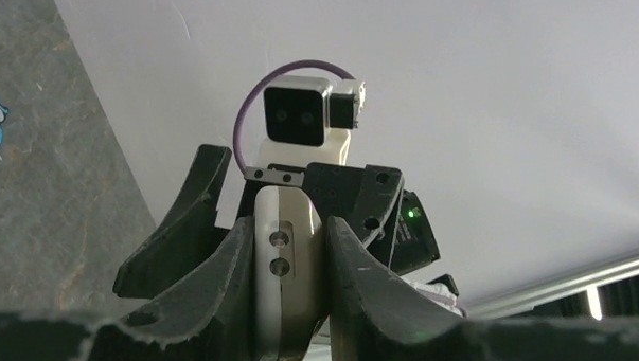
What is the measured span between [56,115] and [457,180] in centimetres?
64.1

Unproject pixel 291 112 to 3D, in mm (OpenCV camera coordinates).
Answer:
(-19, -45, 304)

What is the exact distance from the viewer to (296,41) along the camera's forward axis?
73.8 cm

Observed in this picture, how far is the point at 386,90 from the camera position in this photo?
771 mm

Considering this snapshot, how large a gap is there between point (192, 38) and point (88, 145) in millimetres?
237

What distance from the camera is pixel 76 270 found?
511mm

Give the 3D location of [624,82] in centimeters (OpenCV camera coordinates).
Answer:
(51.1, -16.6, 78.2)

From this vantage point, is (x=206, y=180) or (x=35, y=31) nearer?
(x=206, y=180)

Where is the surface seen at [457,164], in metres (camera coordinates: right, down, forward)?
(0.241, -0.028, 0.816)

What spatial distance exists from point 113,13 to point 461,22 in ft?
1.821

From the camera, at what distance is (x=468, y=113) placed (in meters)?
0.789

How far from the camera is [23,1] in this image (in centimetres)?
57.4

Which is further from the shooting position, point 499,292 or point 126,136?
point 499,292

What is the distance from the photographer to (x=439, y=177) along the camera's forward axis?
2.697ft

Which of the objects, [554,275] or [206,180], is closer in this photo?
[206,180]

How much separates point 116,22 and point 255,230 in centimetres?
70.3

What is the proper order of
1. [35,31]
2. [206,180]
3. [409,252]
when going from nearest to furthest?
[206,180], [409,252], [35,31]

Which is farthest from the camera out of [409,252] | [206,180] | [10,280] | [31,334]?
[10,280]

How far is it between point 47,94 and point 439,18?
1.927 feet

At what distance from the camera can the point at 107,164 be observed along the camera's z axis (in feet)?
2.178

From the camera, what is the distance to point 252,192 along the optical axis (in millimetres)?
301

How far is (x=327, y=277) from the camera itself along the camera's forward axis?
124 millimetres

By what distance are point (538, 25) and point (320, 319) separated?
77.4 cm
